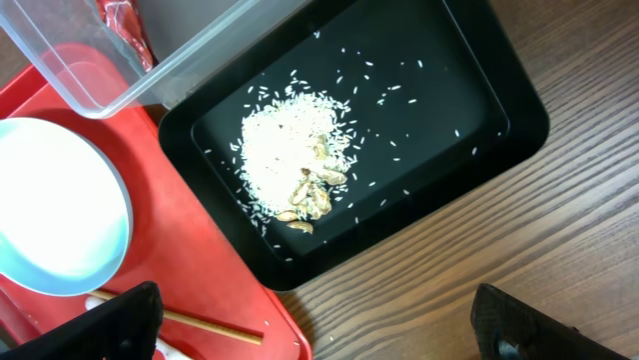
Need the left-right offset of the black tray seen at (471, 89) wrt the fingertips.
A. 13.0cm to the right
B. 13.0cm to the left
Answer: A
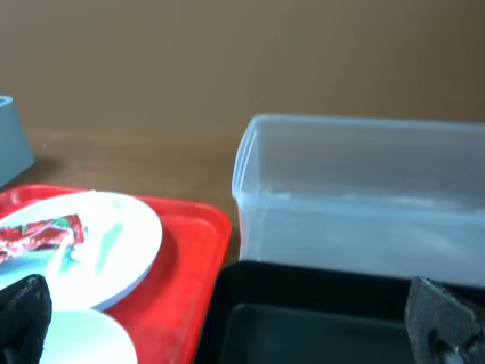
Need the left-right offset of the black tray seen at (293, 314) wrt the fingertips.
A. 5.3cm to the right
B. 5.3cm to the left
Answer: A
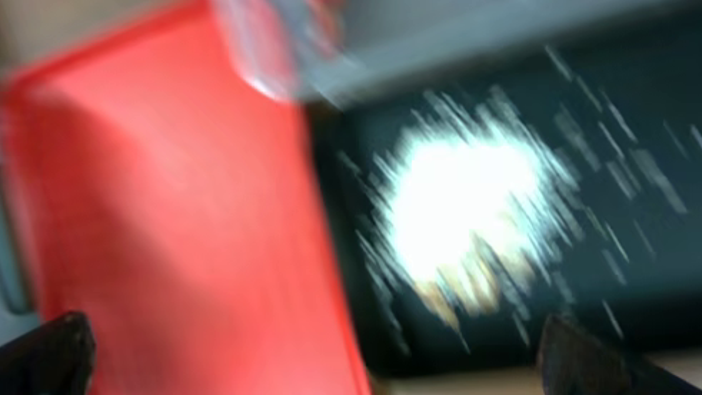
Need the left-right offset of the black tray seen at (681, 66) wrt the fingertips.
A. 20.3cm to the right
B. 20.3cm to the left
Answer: A
